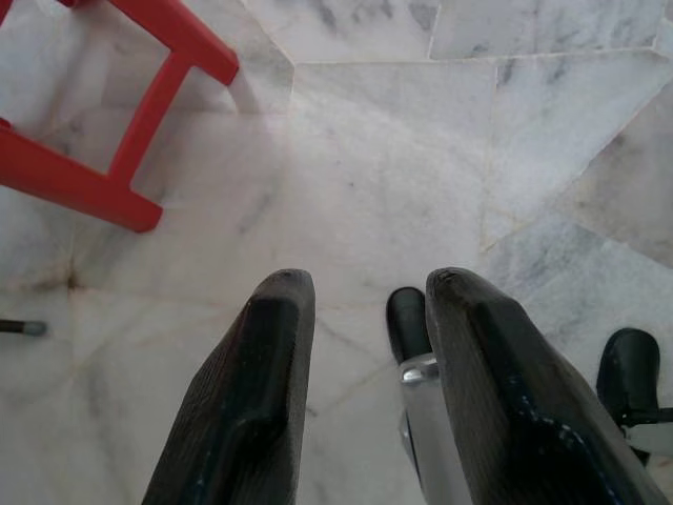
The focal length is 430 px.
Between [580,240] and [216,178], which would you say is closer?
[580,240]

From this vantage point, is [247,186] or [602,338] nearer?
[602,338]

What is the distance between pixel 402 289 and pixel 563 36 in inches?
18.10

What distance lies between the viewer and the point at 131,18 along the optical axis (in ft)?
1.70

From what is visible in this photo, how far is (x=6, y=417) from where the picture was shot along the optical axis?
0.76m

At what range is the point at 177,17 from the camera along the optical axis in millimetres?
565

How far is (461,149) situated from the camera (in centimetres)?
65.7

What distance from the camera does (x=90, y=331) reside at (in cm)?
73.2

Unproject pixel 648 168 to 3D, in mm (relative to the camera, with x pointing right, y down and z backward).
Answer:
(448, -132, -626)

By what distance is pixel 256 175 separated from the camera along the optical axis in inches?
27.69

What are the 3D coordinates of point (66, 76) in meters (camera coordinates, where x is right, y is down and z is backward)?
(-0.521, -0.345, -0.801)

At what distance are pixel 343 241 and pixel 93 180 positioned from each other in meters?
0.36

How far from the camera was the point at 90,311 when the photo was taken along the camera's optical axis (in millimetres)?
734

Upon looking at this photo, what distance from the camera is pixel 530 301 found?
63.1 cm

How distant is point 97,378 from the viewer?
727mm

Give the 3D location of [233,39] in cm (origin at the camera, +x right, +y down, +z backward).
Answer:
(-18.5, -37.3, -72.5)

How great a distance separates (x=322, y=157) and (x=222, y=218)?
19.3 centimetres

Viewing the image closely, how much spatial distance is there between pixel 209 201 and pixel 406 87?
36.9cm

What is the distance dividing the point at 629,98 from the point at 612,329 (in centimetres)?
34.4

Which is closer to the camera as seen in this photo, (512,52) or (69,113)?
(512,52)

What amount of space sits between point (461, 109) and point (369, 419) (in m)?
0.49
